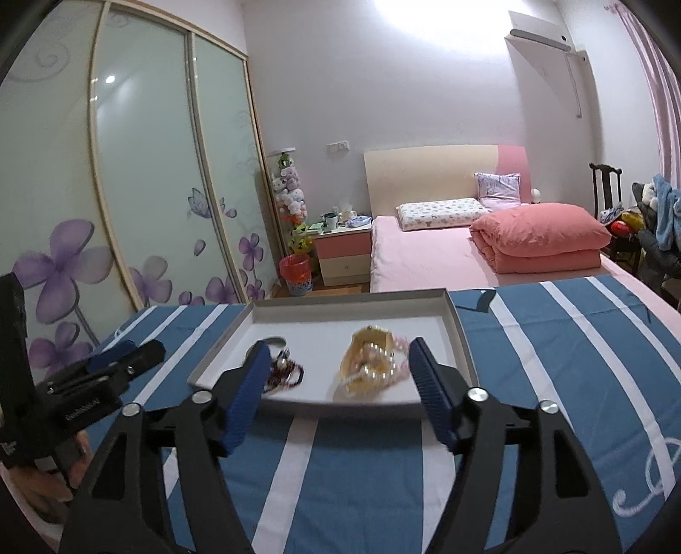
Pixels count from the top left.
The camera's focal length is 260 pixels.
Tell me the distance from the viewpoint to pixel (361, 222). about 6.7ft
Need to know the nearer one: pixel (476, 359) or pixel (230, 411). pixel (230, 411)
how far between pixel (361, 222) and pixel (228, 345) about 5.9ft
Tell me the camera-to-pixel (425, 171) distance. about 6.4ft
